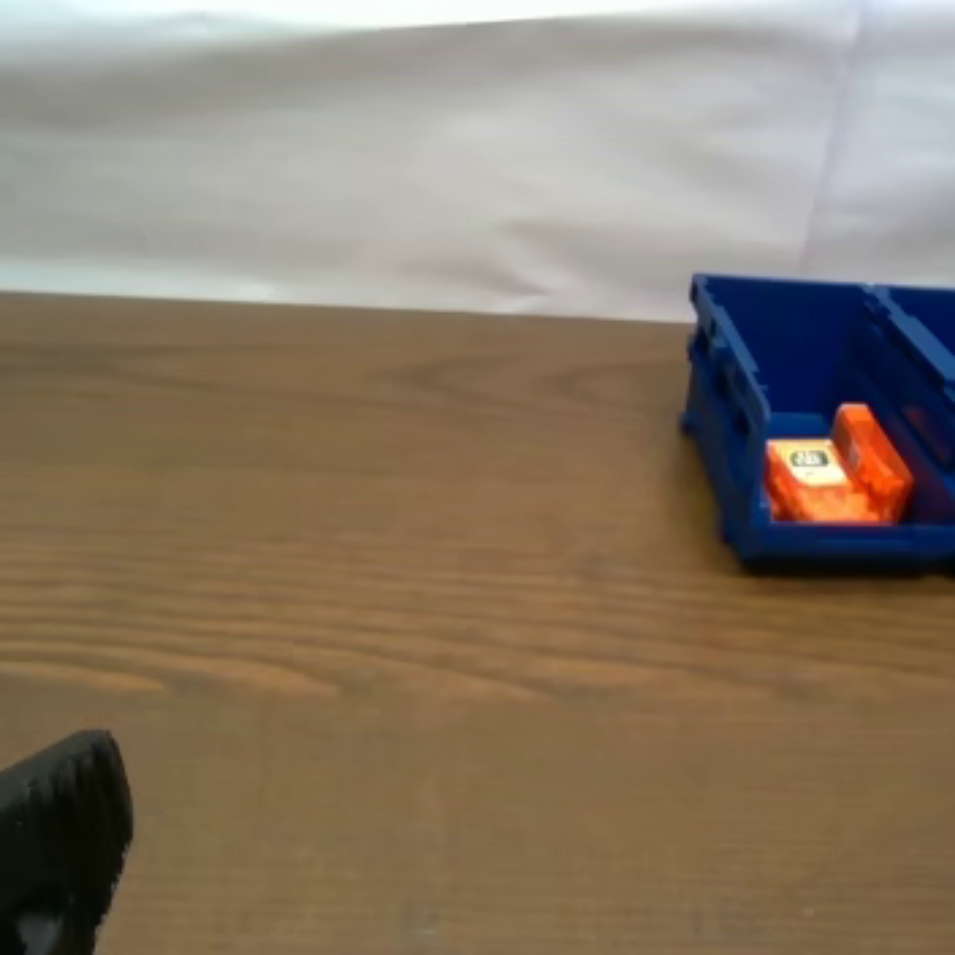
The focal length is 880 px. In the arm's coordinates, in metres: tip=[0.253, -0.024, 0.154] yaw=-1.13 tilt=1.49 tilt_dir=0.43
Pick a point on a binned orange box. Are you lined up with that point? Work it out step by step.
Binned orange box: at (874, 468)
Where the gripper would land, going straight down: below the picture
Offset right in the picture: about 0.144 m
Offset up in the picture: about 0.285 m
Picture right, in the arm's axes = (cos(yaw), sin(yaw)) = (cos(-1.13), sin(-1.13)) = (0.427, -0.904)
Picture up, in the arm's axes = (-sin(yaw), cos(yaw)) = (0.904, 0.427)
Move = offset right * picture right + offset up * picture up = 0.144 * (0.427, -0.904) + 0.285 * (0.904, 0.427) = (0.319, -0.008) m
Target = tip + move = (0.253, -0.024) + (0.319, -0.008) = (0.572, -0.032) m
Distance to move = sqrt(0.319^2 + (-0.008)^2) = 0.319 m
Lined up (within 0.02 m)? 0.319 >= 0.02, so no
